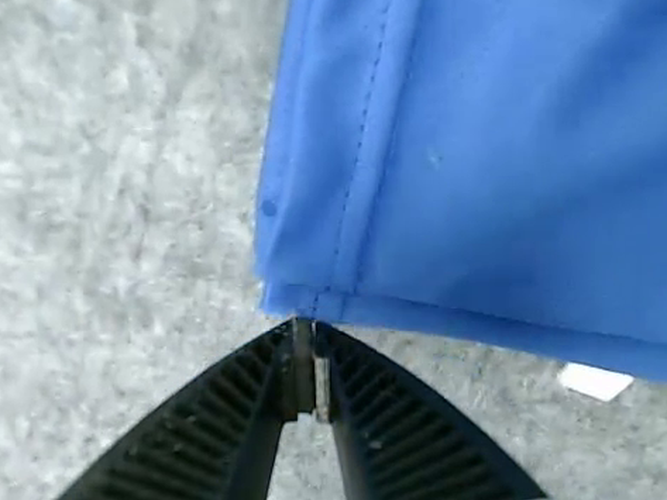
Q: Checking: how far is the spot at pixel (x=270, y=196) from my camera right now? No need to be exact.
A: Close to 12 centimeters.
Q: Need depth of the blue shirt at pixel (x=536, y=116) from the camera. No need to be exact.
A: Roughly 11 centimeters from the viewpoint.
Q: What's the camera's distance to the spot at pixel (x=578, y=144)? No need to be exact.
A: 11 centimeters or so.
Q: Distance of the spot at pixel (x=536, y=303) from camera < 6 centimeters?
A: Nope.
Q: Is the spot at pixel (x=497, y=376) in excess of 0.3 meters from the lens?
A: Nope.
